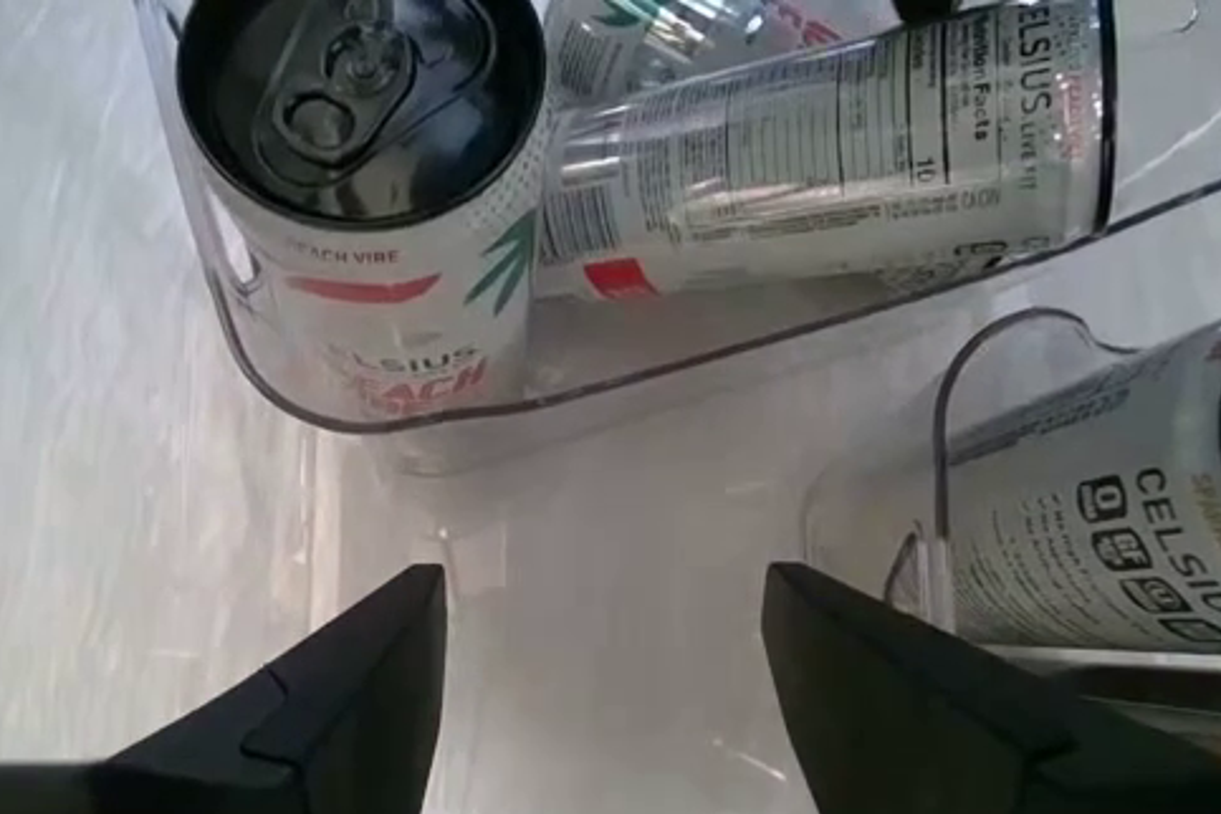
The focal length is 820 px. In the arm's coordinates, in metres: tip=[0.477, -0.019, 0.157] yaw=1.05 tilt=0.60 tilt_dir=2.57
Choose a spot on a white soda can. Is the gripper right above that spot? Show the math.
White soda can: at (1138, 494)
Going straight down, the gripper lands at: (548, 634)
Error right in the image ≈ 0.086 m
Error up in the image ≈ 0.017 m
Image right, in the arm's axes = (cos(yaw), sin(yaw)) = (cos(1.05), sin(1.05)) = (0.498, 0.867)
Image up, in the arm's axes = (-sin(yaw), cos(yaw)) = (-0.867, 0.498)
Move = error right × image right + error up × image up = 0.086 × (0.498, 0.867) + 0.017 × (-0.867, 0.498) = (0.028, 0.083) m
Target = tip + move = (0.477, -0.019) + (0.028, 0.083) = (0.505, 0.064) m
Length of the move = √(0.028² + 0.083²) = 0.088 m
Lined up (within 0.02 m)? 0.088 ≥ 0.02, so no
